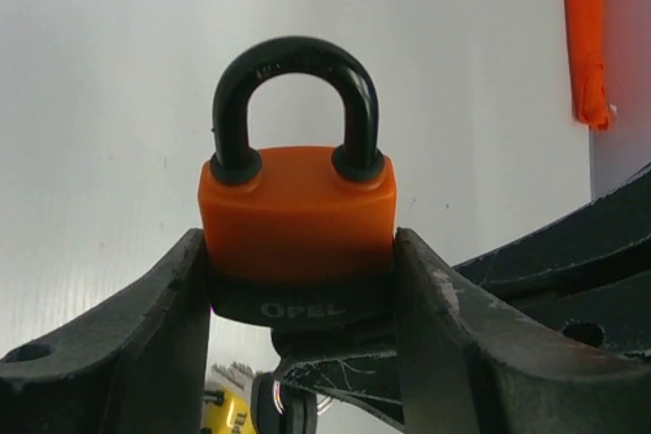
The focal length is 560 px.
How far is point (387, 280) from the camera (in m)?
0.13
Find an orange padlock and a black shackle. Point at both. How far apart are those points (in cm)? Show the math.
Orange padlock: pixel (298, 202), depth ≈ 12.0 cm
Black shackle: pixel (286, 55), depth ≈ 10.8 cm
Offset in the image plane ≈ 2.9 cm
Depth offset = 12.0 − 10.8 = 1.2 cm
Straight-line distance = √(offset in the image plane² + depth offset²) = √(2.9² + 1.2²) = 3.1 cm
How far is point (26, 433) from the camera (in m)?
0.05
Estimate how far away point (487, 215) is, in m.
0.63
